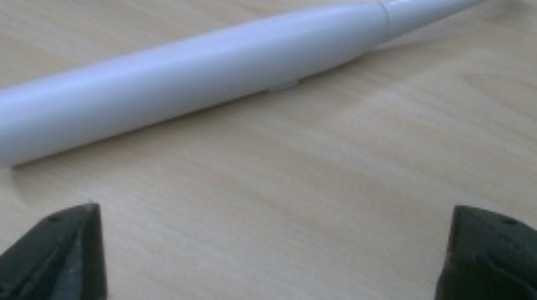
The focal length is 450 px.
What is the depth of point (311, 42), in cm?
16.2
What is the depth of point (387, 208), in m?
0.144
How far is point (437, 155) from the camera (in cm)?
15.3
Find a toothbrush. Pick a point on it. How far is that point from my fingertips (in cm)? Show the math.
Where the fingertips would meet: pixel (266, 231), depth ≈ 11.2 cm
Toothbrush: pixel (208, 75), depth ≈ 15.6 cm
Forward = object depth - fingertip depth = 15.6 - 11.2 = 4.4 cm
Right of the fingertips ≈ -1.7 cm
Down from the fingertips ≈ -5.1 cm
Total distance = √(forward² + right² + down²) = √(4.4² + (-1.7)² + (-5.1)²) = 6.9 cm
